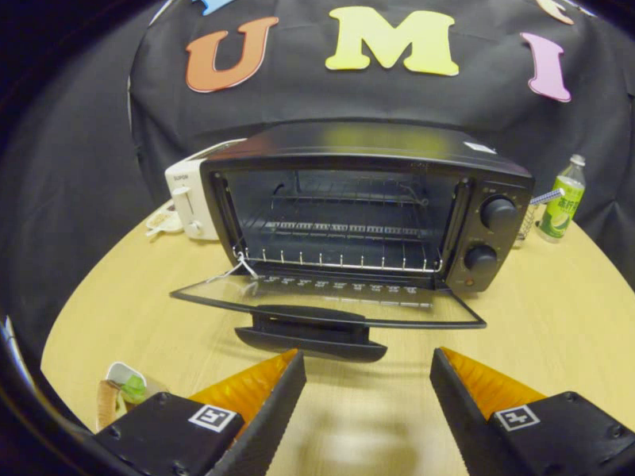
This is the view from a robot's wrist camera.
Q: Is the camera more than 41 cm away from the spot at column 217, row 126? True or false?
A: True.
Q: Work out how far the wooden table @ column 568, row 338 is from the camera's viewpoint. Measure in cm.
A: 18.9 cm.
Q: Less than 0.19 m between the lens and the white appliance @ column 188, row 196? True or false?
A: False.
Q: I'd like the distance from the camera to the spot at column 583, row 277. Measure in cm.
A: 26.9 cm.
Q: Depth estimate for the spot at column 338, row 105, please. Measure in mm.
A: 597 mm.
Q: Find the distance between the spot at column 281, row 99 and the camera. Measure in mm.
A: 607 mm.
